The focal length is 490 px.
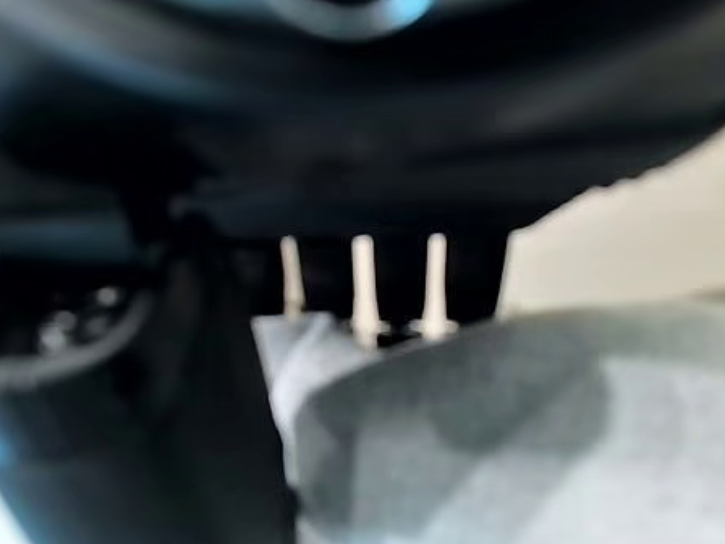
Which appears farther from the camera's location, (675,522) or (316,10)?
(675,522)

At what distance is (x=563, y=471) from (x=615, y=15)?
0.328 ft

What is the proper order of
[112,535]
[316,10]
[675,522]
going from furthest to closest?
1. [675,522]
2. [112,535]
3. [316,10]

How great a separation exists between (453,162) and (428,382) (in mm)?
70

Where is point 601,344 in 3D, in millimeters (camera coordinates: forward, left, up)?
(123, -62, -19)

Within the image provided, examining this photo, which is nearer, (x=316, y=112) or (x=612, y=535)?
(x=316, y=112)

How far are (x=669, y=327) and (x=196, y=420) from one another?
121 mm

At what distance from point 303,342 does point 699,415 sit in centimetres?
10.0

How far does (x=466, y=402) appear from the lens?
4.65 inches

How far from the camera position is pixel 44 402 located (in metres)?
0.056

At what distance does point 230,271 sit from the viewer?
74 millimetres

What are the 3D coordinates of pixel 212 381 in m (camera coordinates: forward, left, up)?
(0.071, 0.022, -0.016)

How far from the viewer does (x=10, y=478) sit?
0.199ft

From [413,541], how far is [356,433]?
31 millimetres

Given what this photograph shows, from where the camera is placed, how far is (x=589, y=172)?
70mm

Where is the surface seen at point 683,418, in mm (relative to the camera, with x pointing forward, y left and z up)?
(112, -79, -36)

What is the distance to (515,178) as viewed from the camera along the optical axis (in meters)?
0.069

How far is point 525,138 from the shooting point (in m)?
0.062

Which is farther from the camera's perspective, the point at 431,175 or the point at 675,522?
the point at 675,522

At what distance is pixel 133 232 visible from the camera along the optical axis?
2.36 inches

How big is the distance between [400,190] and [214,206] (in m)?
0.026

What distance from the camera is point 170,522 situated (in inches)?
2.85

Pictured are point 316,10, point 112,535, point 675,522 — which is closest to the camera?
point 316,10
